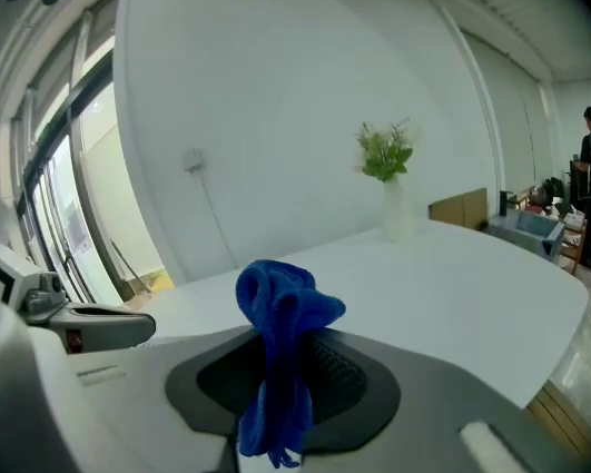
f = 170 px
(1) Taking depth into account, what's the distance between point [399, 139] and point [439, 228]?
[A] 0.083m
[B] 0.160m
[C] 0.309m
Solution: [C]
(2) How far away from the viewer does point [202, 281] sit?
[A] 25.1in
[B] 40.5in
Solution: [A]
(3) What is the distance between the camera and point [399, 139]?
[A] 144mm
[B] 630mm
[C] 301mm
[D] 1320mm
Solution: [C]
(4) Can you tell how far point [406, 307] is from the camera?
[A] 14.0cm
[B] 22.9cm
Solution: [B]
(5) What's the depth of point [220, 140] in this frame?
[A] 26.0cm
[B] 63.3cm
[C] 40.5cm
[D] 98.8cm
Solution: [B]
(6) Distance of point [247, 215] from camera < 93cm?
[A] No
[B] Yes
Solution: [B]
